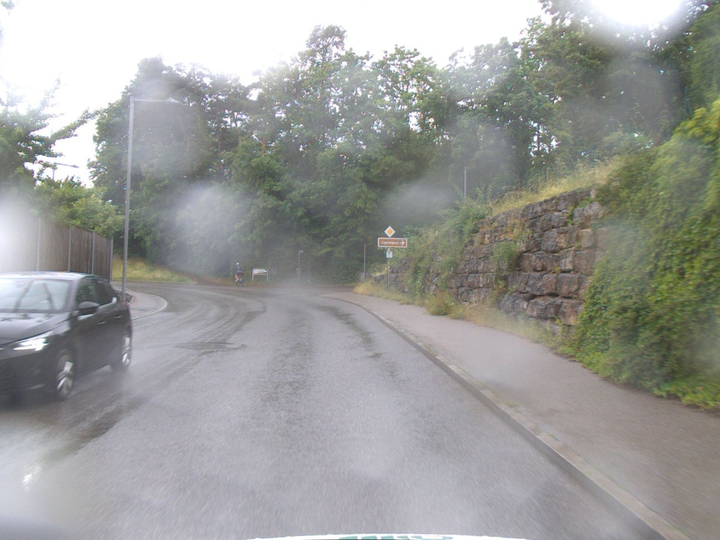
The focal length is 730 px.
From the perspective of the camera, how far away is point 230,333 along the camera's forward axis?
17.9 m

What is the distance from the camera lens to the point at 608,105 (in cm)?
2427

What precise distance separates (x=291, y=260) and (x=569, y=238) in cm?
4329

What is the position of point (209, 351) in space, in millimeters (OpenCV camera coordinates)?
(-2746, 1412, 13207)

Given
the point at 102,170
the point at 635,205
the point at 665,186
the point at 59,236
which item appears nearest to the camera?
the point at 665,186

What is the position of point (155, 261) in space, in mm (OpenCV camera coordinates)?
(-20532, -836, 73065)

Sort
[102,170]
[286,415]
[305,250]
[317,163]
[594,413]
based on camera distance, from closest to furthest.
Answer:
[594,413] < [286,415] < [305,250] < [317,163] < [102,170]

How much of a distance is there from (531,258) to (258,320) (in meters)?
8.71

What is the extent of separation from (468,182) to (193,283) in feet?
76.9

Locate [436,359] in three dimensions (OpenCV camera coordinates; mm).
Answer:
(1307, 1461, 12402)

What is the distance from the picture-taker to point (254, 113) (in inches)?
2696

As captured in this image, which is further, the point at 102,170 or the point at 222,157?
the point at 102,170

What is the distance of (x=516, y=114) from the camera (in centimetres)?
5008

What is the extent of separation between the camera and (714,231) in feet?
28.8

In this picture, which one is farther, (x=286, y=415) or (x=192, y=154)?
(x=192, y=154)

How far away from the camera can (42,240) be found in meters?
22.6

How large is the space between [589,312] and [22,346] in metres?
8.62

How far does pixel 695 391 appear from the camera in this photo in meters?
7.93

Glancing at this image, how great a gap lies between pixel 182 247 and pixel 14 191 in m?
42.8

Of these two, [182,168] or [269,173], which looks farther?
[182,168]

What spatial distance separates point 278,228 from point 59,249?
32.5 m

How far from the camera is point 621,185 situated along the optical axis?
1244 cm

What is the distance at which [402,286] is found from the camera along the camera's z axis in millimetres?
35930
